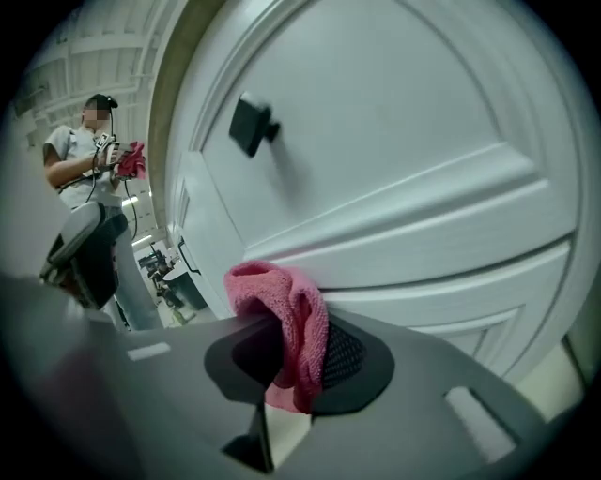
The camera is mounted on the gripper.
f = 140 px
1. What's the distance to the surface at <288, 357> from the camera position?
3.1 in
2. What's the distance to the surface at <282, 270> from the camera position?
4.0 in
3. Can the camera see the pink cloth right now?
yes
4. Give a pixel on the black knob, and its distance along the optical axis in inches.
<253, 126>, 2.4 in
